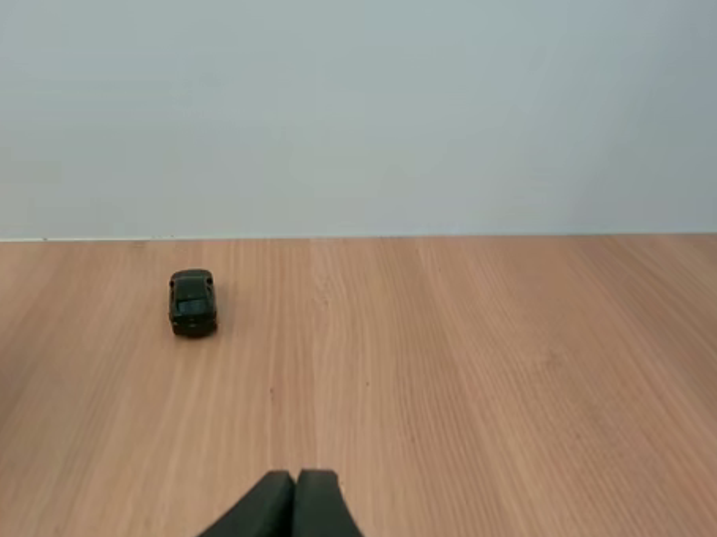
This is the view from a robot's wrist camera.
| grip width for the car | 3 cm |
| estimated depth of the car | 38 cm |
